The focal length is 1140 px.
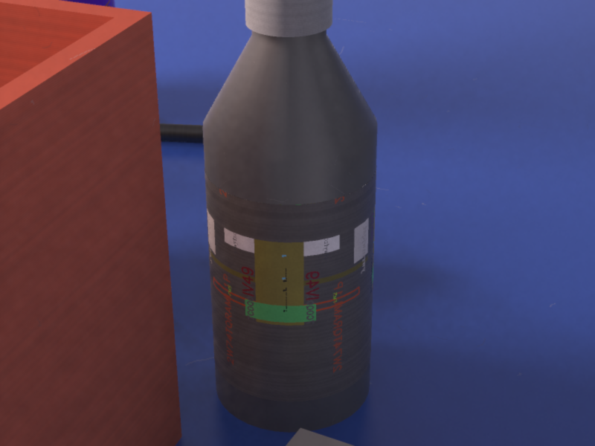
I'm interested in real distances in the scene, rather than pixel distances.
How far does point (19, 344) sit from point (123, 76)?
8.7 cm

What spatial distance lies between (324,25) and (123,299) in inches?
4.48

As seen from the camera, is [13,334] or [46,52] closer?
[13,334]

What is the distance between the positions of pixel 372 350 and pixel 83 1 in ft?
0.96

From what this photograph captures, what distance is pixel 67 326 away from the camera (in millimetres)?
344

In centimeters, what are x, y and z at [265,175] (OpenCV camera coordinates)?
(-1.1, -1.6, 39.0)

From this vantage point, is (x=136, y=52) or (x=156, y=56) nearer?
(x=136, y=52)

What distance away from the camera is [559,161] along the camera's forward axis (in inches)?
25.55

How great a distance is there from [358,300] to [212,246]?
5.8cm

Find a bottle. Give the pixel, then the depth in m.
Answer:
(291, 224), 0.398 m

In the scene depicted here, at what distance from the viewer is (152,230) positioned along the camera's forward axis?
386 mm

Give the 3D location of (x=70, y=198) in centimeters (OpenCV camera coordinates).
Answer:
(-6.6, -0.7, 33.3)

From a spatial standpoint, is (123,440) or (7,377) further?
(123,440)

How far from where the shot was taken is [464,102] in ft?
2.37

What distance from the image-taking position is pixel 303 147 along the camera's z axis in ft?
1.27

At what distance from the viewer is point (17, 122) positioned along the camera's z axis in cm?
30.1

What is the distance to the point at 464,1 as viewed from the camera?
900 millimetres

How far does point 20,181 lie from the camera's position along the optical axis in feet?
1.01
